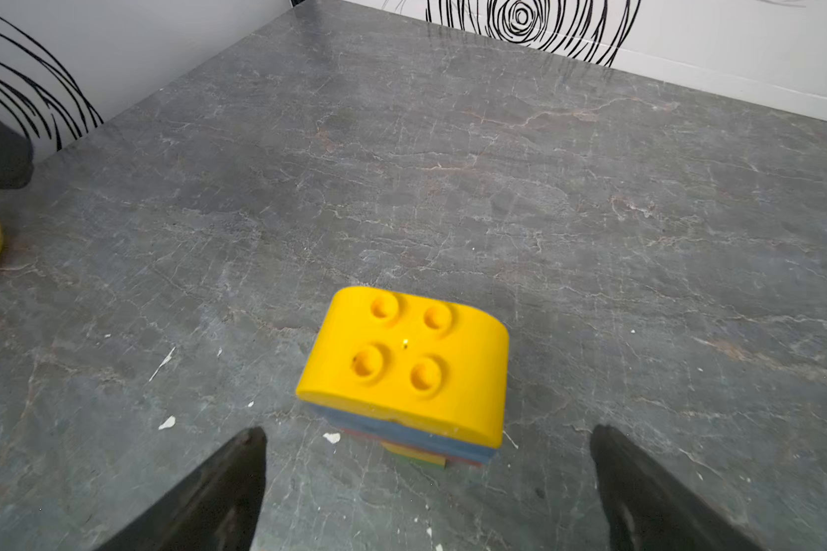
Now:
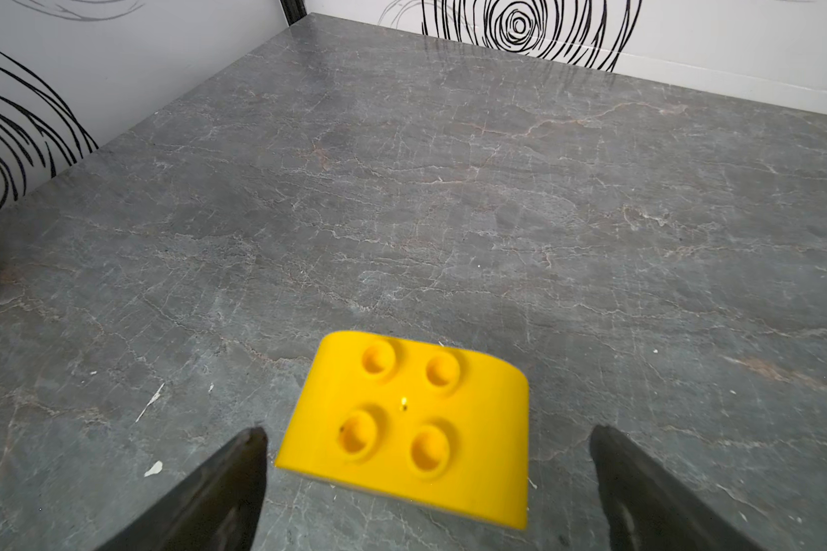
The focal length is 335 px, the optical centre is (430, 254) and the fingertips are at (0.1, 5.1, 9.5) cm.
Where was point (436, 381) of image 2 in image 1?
[431, 325]
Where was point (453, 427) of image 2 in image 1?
[445, 361]
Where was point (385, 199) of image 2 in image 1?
[386, 182]
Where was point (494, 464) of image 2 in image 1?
[475, 392]
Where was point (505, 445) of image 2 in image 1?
[486, 377]
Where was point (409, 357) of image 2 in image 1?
[409, 307]
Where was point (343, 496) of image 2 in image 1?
[342, 450]
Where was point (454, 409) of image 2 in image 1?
[446, 348]
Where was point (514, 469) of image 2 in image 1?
[493, 395]
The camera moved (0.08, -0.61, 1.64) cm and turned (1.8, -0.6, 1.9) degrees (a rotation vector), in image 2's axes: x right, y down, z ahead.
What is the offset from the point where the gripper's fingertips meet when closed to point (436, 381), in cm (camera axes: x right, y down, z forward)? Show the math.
Same point in image 1: (431, 325)
Lens distortion: small
Corrected for the turn = (431, 325) rotated by (-1.8, 0.6, -1.9) degrees = (437, 336)
Parallax in y = 336 - 381 = -45 px
Pixels from centre = 336 - 254 = 82 px
Depth = (focal length × move down - pixels from centre × move ahead) / parallax = (335 × (-0.61) - 82 × 1.64) / (-45) = (-204.35 - 134.48) / (-45) = -338.83 / (-45) = 7.5 cm
Right of the camera ≈ 0.1 cm
Down from the camera ≈ 2.7 cm
Offset = (right, down, depth) - fingertips = (0.1, 2.7, 7.5) - (0.1, 5.1, 9.5) = (0.0, -2.4, -2.0) cm
Between the fingers? no
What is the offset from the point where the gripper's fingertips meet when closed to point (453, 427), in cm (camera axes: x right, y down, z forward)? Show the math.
Same point in image 1: (445, 361)
Lens distortion: small
Corrected for the turn = (445, 361) rotated by (-1.8, 0.6, -1.9) degrees = (452, 372)
Parallax in y = 372 - 427 = -55 px
Pixels from centre = 372 - 254 = 118 px
Depth = (focal length × move down - pixels from centre × move ahead) / parallax = (335 × (-0.61) - 118 × 1.64) / (-55) = (-204.35 - 193.52) / (-55) = -397.87 / (-55) = 7.2 cm
Right of the camera ≈ 0.5 cm
Down from the camera ≈ 3.5 cm
Offset = (right, down, depth) - fingertips = (0.5, 3.5, 7.2) - (0.1, 5.1, 9.5) = (0.4, -1.6, -2.3) cm
Between the fingers? no
